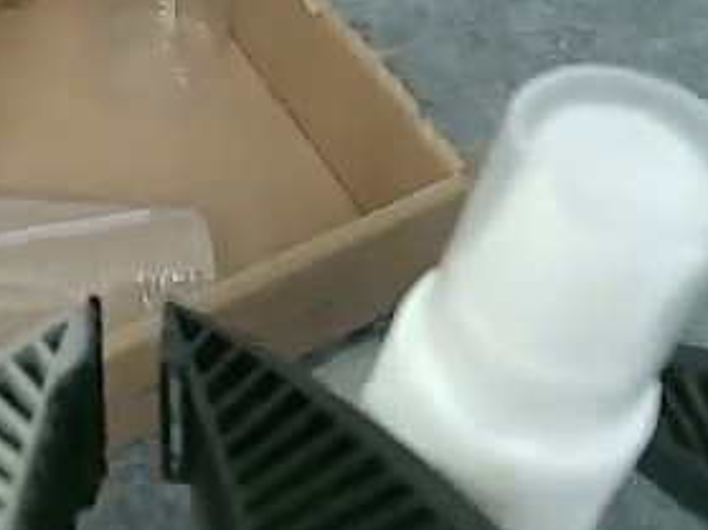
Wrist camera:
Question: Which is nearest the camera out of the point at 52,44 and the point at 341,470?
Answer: point at 341,470

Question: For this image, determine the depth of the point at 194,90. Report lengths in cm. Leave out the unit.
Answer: 40.9

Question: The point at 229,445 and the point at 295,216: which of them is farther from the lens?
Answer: point at 295,216

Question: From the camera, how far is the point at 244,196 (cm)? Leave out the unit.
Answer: 39.7

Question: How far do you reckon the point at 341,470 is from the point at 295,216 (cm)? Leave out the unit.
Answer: 29.7

